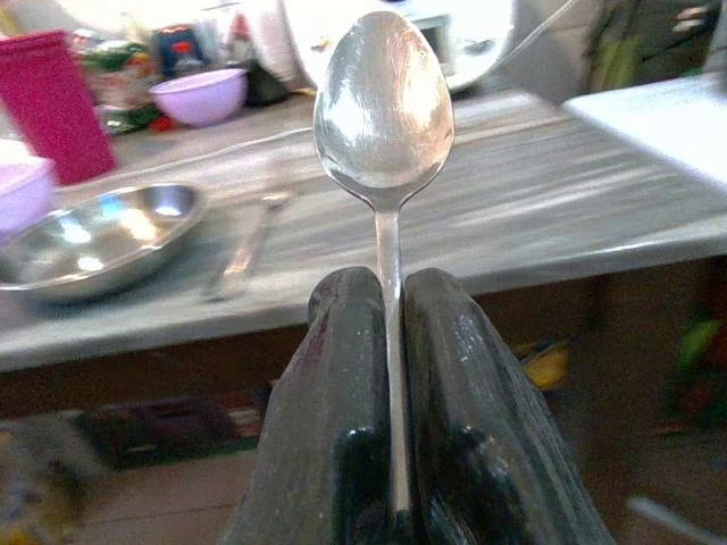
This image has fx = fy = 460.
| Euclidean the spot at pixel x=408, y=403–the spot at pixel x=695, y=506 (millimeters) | 1011 |
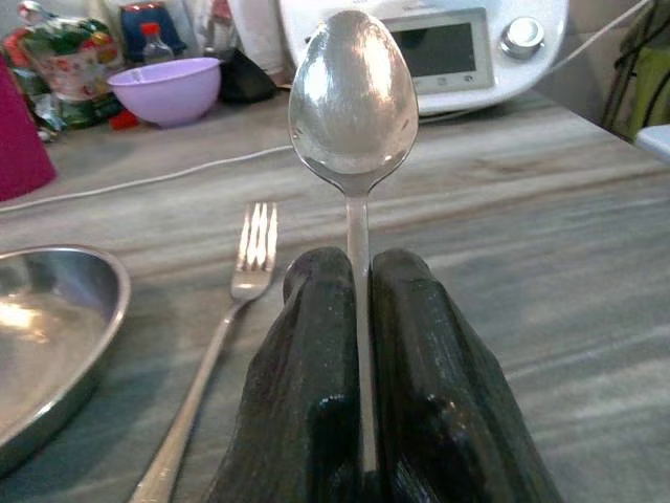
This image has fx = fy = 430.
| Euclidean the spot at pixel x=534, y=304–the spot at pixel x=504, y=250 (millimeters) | 43 |
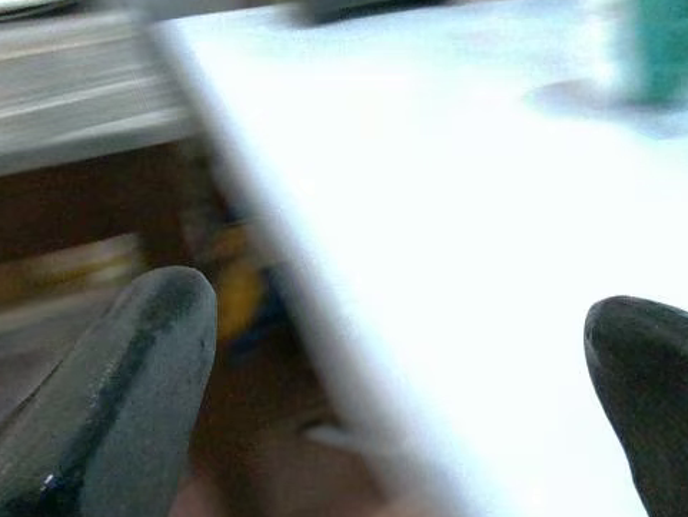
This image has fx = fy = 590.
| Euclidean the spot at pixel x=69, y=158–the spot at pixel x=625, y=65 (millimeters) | 350 |
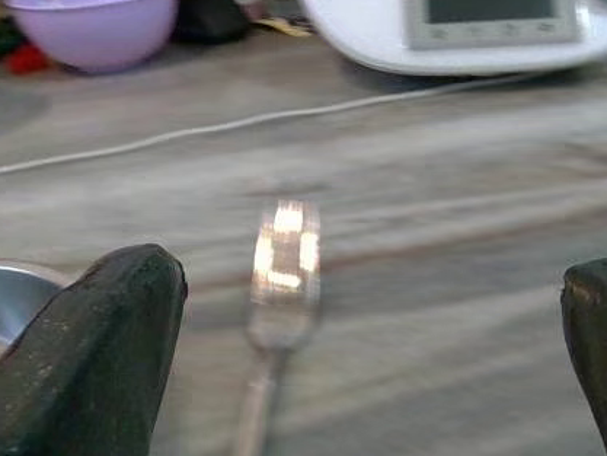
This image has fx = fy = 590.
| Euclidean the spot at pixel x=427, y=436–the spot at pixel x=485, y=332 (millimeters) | 49 |
